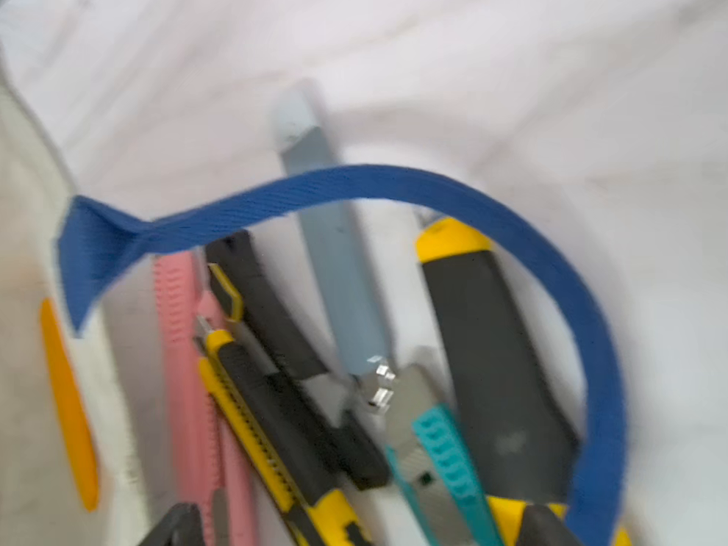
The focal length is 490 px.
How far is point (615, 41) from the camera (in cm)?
18.5
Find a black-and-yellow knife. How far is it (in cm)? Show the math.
Location: (517, 433)
Edge pixels: (455, 396), (539, 362)
Size in pixels = sqrt((539 - 455)**2 + (396 - 362)**2) = 91 px
Real size ~ 3.3 cm
Distance from the camera = focal length * real size / size in pixels = 490 * 3.3 / 91 = 17.8 cm
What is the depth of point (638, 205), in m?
0.174
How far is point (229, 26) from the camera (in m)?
0.320
